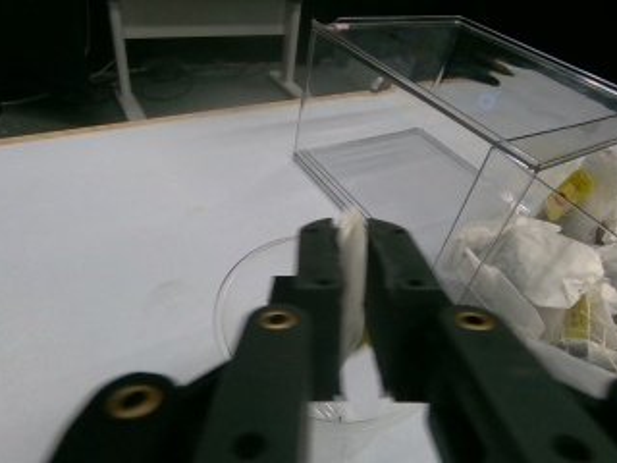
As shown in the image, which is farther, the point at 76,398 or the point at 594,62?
the point at 594,62

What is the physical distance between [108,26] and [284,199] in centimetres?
167.0

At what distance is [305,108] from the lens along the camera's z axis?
1.052 feet

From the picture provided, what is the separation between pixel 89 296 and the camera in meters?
0.227

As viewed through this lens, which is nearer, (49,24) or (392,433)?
(392,433)

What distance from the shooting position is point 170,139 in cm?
34.8

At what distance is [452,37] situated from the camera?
36.2 cm

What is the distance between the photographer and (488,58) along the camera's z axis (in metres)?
0.345

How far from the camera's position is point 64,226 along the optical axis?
261 mm

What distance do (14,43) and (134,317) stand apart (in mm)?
1657

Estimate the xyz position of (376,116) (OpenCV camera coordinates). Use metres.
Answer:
(0.042, -0.070, 0.256)

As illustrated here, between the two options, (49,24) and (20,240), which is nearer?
(20,240)

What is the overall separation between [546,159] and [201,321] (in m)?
0.186

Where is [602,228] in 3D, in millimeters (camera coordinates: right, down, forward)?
(169, -2, 239)

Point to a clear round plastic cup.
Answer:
(238, 280)

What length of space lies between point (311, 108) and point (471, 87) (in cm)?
15.4

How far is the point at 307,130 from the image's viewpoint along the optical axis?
0.324m

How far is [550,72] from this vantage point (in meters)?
0.307
